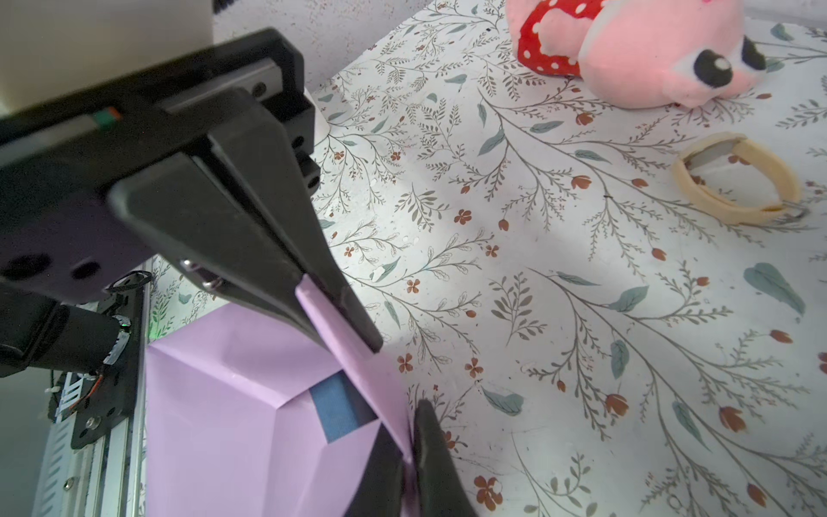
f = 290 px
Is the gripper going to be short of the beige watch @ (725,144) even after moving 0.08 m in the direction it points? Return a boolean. true
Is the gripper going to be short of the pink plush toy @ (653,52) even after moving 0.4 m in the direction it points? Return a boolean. false
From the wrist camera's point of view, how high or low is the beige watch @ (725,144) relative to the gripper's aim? 0.059 m up
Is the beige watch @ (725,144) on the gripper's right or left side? right
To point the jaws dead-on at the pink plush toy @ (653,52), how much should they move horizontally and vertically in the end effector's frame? 0.181 m right; 0.114 m up
